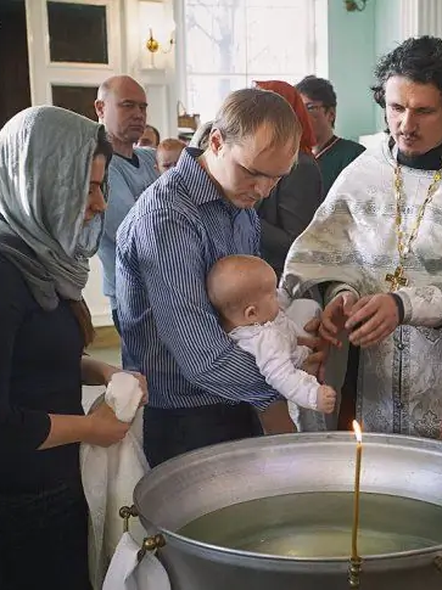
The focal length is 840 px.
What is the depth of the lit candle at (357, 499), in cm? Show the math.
Opposite edges: (357, 422), (356, 560)
Real size ≈ 15.2 cm
Size in pixels = √((357 − 356)² + (560 − 422)²) = 138 px
Depth = focal length × real size / size in pixels = 840 × 15.2 / 138 = 92.5 cm
